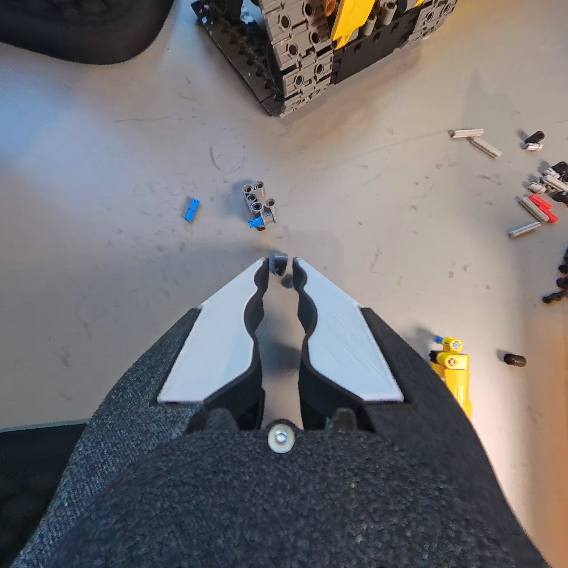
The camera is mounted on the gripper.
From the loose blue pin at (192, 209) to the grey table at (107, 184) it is 2.5 inches.
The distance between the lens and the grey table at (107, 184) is 6.4 inches.
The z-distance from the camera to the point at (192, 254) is 6.3 inches.
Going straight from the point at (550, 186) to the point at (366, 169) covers 5.5 inches.
